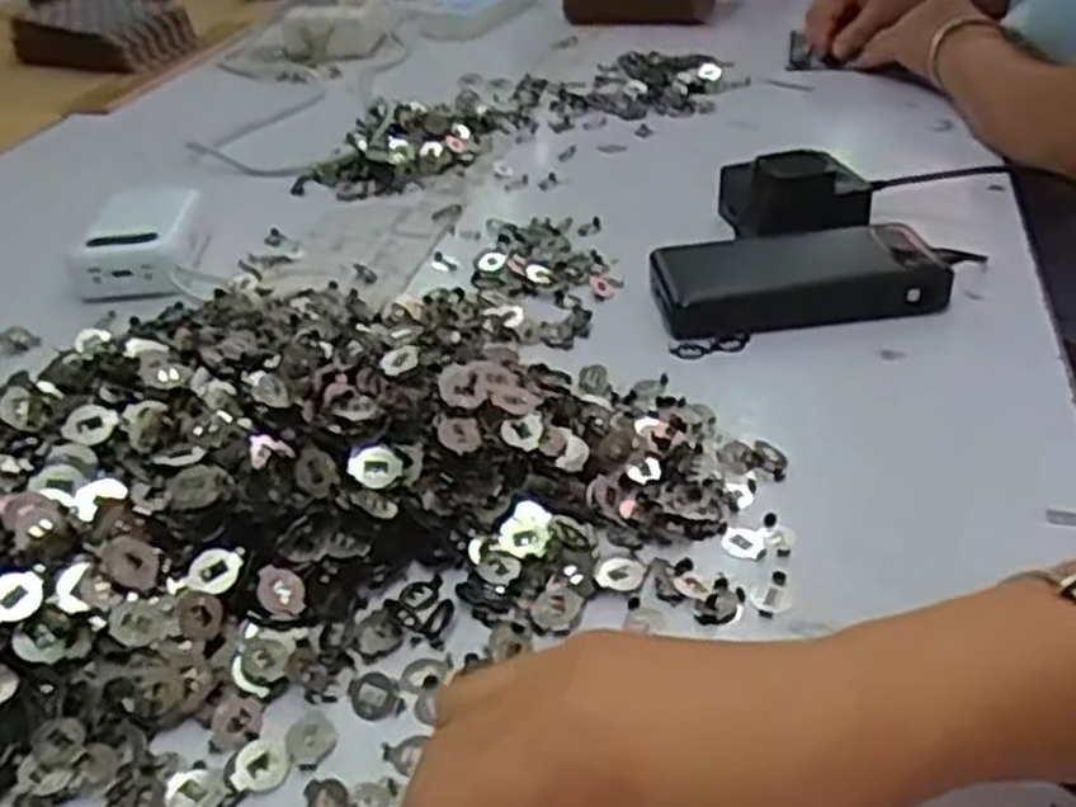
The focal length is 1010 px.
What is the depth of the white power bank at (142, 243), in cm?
65.6
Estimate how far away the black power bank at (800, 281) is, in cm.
57.0
